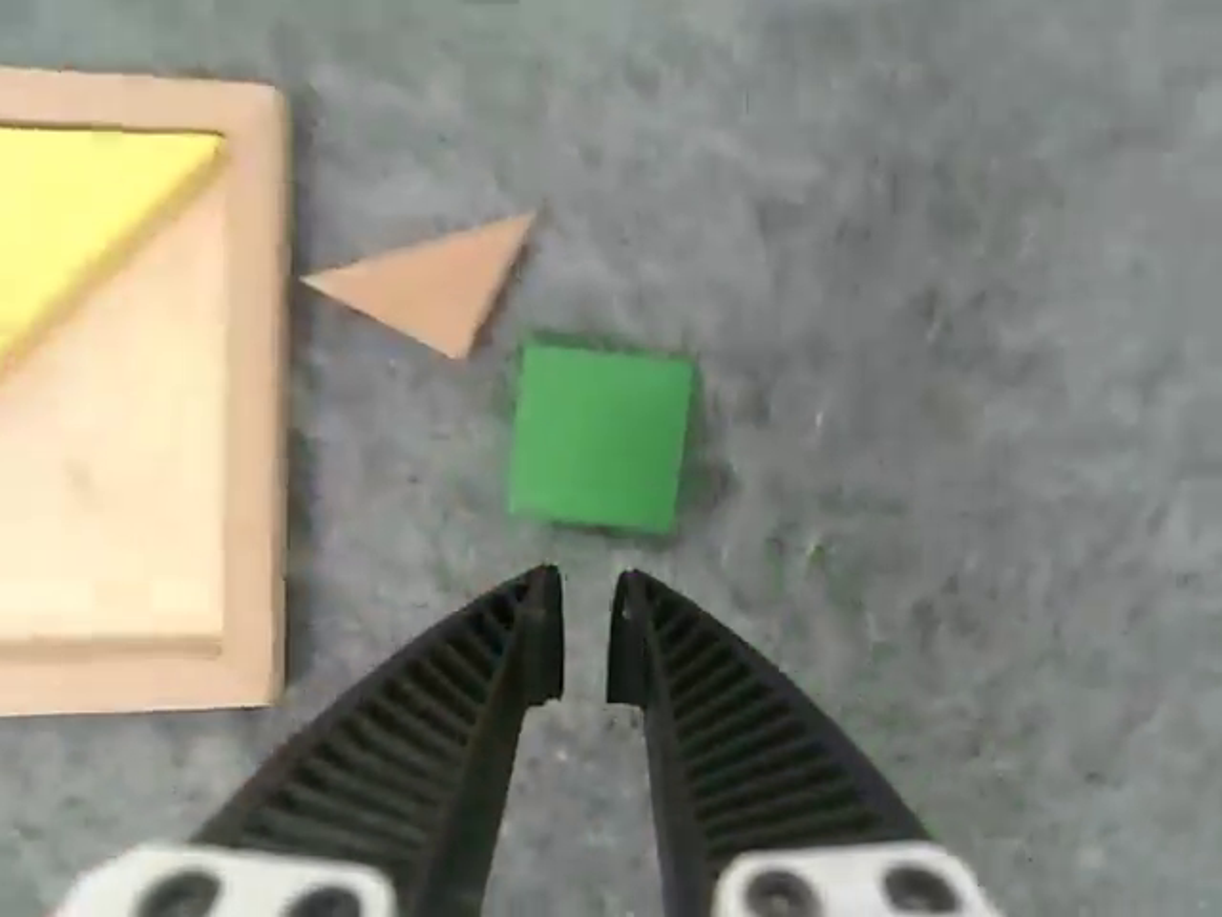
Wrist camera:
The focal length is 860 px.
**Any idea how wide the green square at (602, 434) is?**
Maybe 3.6 cm.

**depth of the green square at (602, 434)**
That's 18.0 cm.

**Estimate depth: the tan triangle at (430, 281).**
Somewhere near 18.0 cm.

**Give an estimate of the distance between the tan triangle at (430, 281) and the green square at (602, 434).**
I'd say 4.8 cm.

